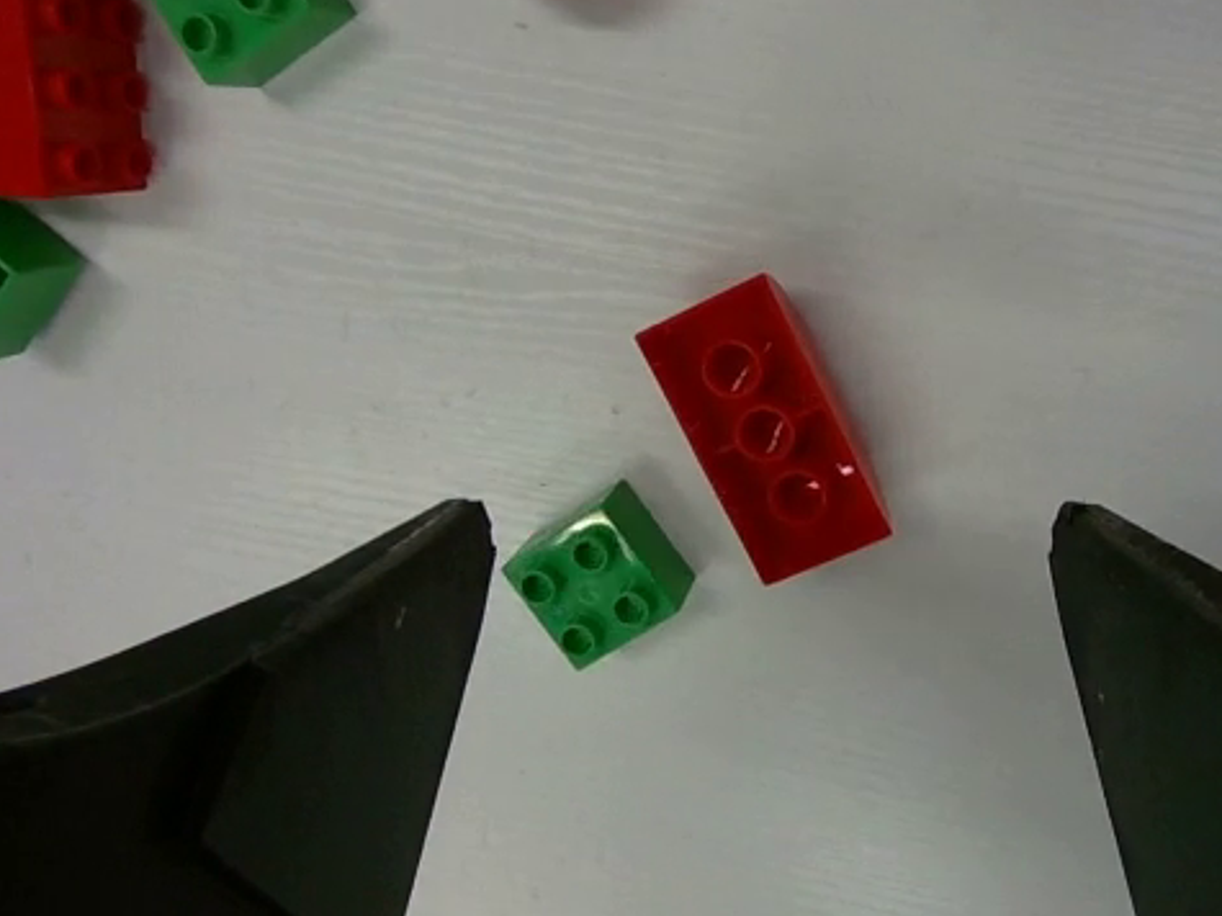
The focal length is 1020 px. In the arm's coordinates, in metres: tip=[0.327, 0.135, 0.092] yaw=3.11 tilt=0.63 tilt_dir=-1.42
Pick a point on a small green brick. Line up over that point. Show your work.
Small green brick: pixel (16, 271)
Spot straight below the gripper: (811, 409)
Error right in the picture ≈ -0.185 m
Error up in the picture ≈ 0.027 m
Picture right, in the arm's axes = (cos(yaw), sin(yaw)) = (cos(3.11), sin(3.11)) = (-1.000, 0.032)
Picture up, in the arm's axes = (-sin(yaw), cos(yaw)) = (-0.032, -1.000)
Move = error right * picture right + error up * picture up = -0.185 * (-1.000, 0.032) + 0.027 * (-0.032, -1.000) = (0.184, -0.033) m
New position = tip + move = (0.327, 0.135) + (0.184, -0.033) = (0.511, 0.102) m
Length of the move = sqrt(0.184^2 + (-0.033)^2) = 0.187 m
Lined up before the move (within 0.02 m)? 0.187 >= 0.02, so no
